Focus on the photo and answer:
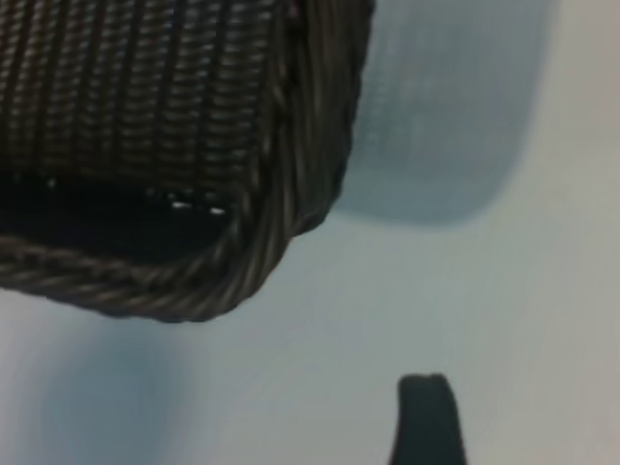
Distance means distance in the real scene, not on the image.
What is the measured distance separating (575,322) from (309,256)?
13.5 cm

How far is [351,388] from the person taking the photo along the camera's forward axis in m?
0.33

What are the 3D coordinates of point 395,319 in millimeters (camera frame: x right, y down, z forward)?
(41, 42, 329)

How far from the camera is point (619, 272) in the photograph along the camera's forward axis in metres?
0.29

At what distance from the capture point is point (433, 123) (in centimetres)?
35.7

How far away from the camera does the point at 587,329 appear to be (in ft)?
0.96

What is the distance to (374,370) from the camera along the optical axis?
12.78 inches

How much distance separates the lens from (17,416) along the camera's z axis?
0.41m

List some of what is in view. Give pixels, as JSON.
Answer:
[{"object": "basket", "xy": [141, 96]}]

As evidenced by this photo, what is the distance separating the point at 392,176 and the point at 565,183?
0.280 ft

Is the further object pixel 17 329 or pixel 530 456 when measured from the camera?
pixel 17 329

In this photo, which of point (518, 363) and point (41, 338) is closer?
point (518, 363)

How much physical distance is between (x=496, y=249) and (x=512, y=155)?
1.94 inches

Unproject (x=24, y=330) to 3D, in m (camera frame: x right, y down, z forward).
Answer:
(-0.179, 0.061, 0.431)

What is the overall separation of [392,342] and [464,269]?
0.05 metres

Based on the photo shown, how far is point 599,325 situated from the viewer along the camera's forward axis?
0.29 meters

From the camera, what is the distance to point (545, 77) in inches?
13.43
